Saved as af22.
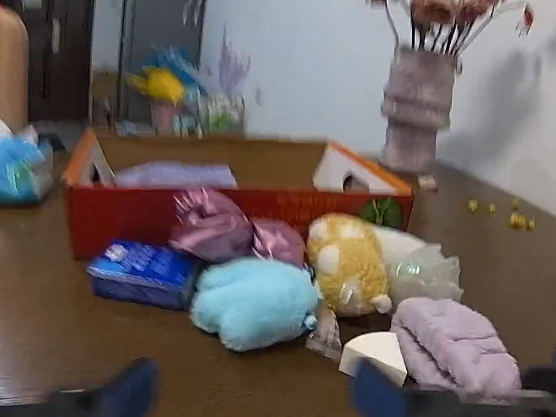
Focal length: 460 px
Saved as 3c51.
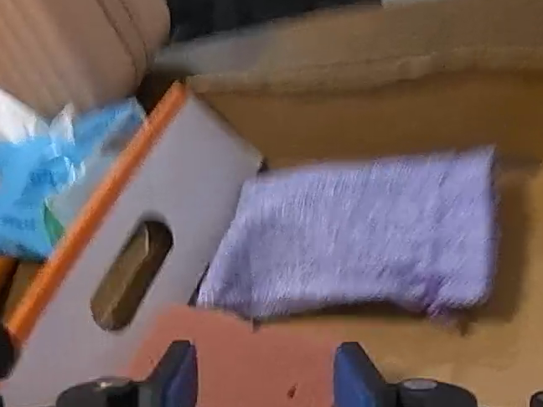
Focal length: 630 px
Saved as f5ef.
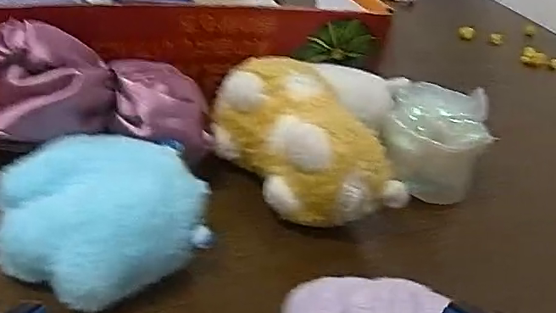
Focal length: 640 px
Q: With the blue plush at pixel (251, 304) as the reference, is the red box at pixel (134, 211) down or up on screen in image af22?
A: up
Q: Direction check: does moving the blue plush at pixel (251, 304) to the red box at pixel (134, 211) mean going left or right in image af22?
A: left
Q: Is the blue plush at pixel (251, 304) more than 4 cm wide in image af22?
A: Yes.
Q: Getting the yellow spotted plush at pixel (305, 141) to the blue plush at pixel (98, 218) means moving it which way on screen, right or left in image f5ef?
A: left
